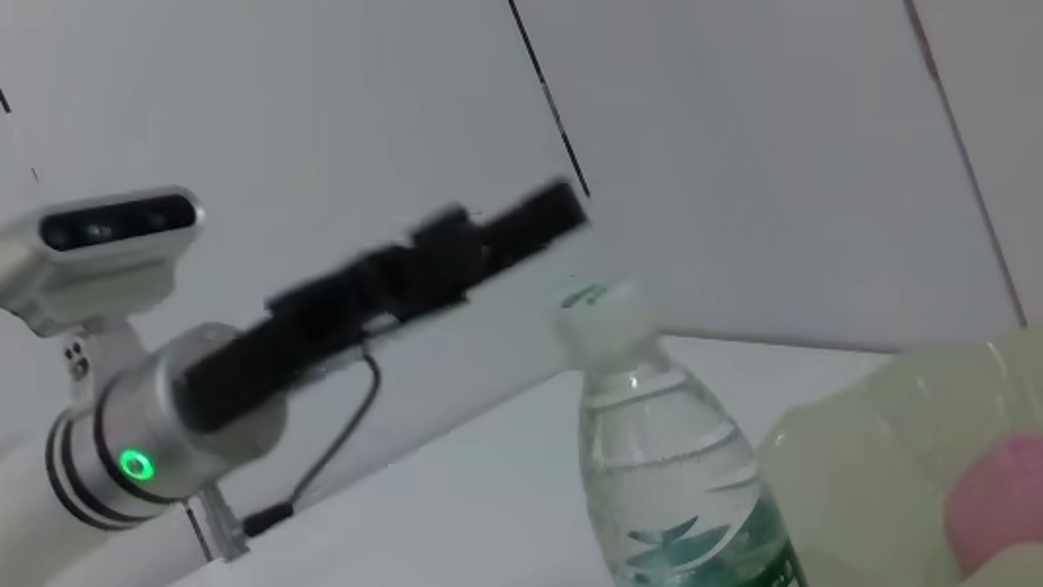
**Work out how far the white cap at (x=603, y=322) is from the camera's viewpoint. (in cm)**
38.1 centimeters

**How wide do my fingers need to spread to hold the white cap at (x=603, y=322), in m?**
0.030 meters

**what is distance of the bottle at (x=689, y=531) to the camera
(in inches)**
14.7 inches

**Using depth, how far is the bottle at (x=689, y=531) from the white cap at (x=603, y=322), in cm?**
7.0 centimeters

